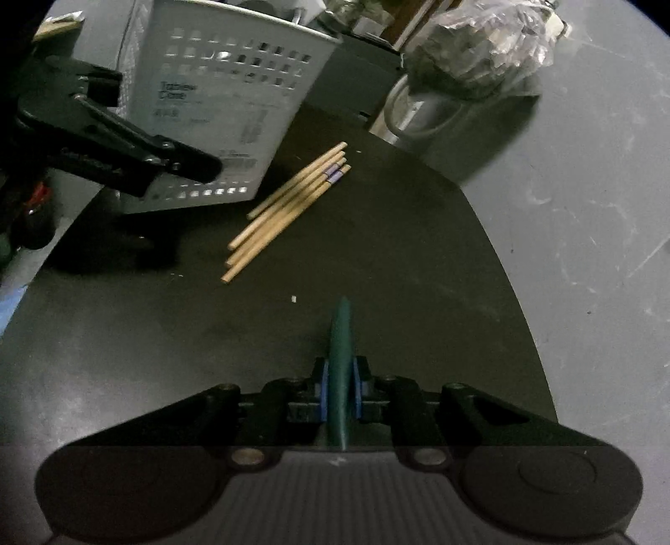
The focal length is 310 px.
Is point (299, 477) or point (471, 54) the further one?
point (471, 54)

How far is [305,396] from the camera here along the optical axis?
0.10 metres

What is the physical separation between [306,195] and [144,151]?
16.6 cm

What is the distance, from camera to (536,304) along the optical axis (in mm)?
366

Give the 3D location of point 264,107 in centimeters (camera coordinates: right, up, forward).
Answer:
(-4.6, 11.1, 15.9)

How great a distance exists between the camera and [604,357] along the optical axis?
0.25 meters

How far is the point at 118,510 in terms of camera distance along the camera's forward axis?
0.03 meters

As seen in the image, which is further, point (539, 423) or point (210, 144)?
point (210, 144)

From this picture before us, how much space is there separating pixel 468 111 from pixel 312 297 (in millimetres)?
656

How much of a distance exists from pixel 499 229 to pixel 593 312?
22.7cm

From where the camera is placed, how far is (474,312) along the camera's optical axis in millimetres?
306

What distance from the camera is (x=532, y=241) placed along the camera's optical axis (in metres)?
0.40

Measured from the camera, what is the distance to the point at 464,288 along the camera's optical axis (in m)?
0.32

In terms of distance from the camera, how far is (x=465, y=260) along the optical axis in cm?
36.8

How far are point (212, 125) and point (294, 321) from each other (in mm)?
127

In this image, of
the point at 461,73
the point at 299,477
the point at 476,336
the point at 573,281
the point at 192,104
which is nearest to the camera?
the point at 299,477

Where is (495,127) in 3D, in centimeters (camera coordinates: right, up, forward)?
(32.1, 34.4, 52.1)
